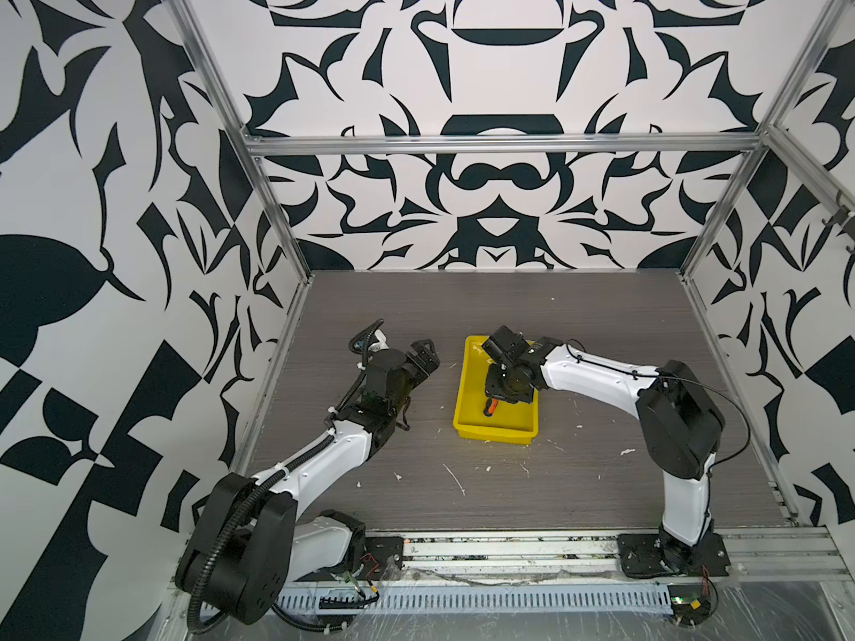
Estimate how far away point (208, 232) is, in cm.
85.0
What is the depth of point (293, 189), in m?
1.057
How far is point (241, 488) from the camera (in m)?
0.438
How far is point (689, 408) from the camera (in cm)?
54.5
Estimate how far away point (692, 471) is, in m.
0.500
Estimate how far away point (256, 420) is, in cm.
99.2
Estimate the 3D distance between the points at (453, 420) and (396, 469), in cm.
16.6
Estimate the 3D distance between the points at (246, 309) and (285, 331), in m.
0.180
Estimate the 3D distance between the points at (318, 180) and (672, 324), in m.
1.035
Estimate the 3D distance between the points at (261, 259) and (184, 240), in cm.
28.2
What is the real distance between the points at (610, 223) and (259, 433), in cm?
105.1
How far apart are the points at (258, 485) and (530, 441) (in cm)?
57.1
